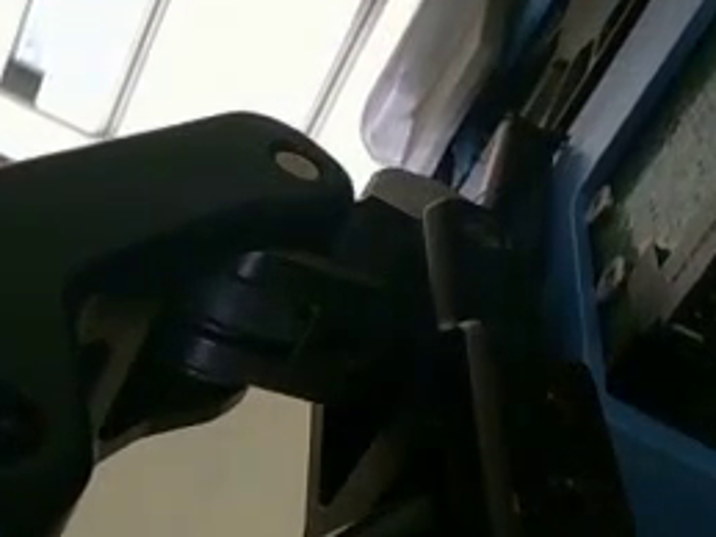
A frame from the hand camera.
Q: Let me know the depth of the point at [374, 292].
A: 11.1 cm.
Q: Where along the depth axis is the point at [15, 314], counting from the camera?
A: 8.2 cm.
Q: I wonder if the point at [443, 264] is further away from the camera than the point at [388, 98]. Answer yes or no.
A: No.
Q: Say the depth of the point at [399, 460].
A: 9.6 cm.
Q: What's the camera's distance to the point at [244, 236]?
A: 10.5 cm.
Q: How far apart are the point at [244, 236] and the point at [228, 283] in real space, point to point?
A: 0.5 cm.
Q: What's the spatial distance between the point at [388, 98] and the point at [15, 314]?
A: 17.4 cm.
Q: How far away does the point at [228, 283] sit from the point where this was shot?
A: 10.6 cm.
